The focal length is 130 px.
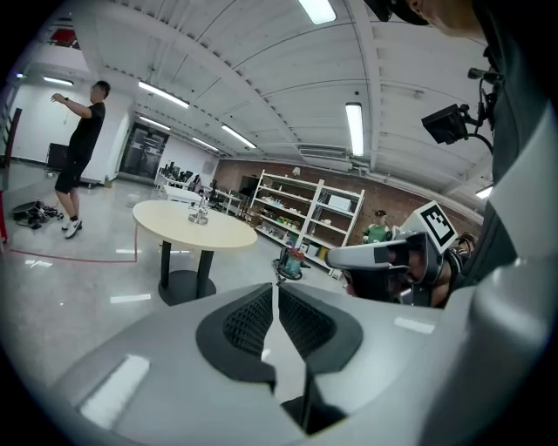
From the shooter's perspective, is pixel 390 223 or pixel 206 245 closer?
pixel 206 245

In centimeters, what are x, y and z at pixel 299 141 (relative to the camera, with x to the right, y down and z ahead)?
(66.5, -212.6, 321.5)

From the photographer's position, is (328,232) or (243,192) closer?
(328,232)

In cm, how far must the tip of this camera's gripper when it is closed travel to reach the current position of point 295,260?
217.4

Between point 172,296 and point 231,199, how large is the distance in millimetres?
4544

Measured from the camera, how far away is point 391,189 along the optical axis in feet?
8.537

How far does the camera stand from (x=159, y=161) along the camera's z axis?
455.8 centimetres

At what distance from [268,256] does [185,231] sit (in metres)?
2.175

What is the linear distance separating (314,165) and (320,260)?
2766 mm

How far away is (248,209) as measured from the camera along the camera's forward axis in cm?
439.0

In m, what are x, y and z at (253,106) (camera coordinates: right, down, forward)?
(-0.468, -2.463, 2.308)

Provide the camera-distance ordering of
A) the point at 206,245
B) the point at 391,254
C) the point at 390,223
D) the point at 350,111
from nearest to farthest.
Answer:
the point at 391,254
the point at 206,245
the point at 350,111
the point at 390,223

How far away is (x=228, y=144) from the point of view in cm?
519.9

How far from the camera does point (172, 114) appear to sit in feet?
10.240

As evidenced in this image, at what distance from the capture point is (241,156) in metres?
5.711

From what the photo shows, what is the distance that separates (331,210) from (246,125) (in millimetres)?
3413

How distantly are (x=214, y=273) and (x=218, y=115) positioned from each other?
403.4 centimetres

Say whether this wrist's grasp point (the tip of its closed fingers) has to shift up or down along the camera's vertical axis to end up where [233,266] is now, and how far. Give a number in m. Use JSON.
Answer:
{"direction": "down", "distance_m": 0.645}

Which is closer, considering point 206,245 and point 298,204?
point 206,245

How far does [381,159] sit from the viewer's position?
7.762 ft

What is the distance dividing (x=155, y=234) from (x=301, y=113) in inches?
114.55

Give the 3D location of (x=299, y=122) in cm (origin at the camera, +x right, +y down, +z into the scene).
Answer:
(52.9, -210.6, 242.3)

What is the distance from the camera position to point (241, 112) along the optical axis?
2.653m

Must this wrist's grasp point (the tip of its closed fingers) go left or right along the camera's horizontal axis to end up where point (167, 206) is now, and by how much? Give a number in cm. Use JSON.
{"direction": "left", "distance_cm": 95.1}

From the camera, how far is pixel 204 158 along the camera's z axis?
5.590 meters

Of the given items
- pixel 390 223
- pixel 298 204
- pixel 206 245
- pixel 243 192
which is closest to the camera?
pixel 206 245

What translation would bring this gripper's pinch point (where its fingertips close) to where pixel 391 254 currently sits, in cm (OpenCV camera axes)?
(12.8, -1.2, 1.1)
